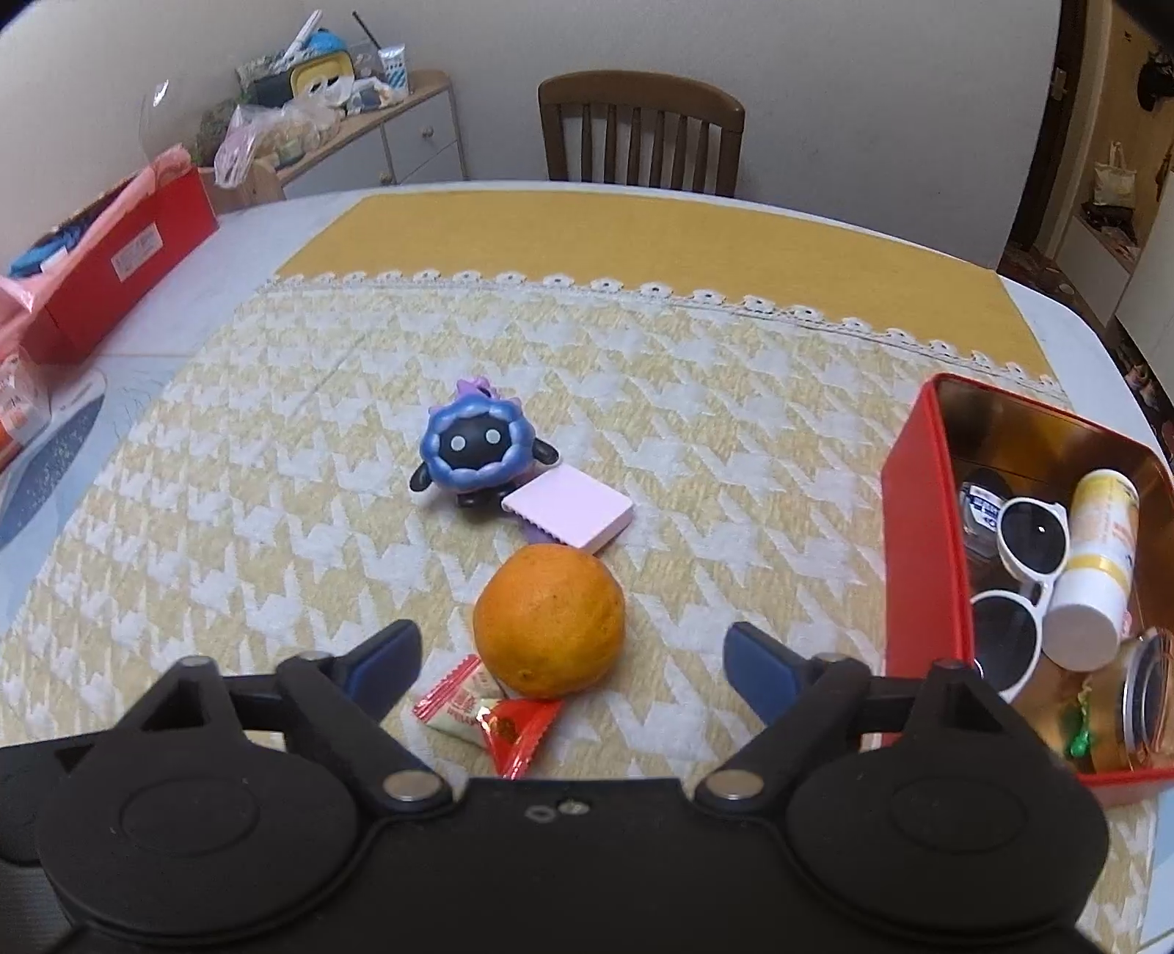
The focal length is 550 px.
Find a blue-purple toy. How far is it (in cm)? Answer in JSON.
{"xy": [478, 442], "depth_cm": 22.1}
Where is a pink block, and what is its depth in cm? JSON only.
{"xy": [569, 505], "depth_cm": 22.7}
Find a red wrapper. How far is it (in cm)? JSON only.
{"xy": [467, 707], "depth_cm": 17.8}
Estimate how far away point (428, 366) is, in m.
0.31
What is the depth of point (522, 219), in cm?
42.6
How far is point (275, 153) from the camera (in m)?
0.57
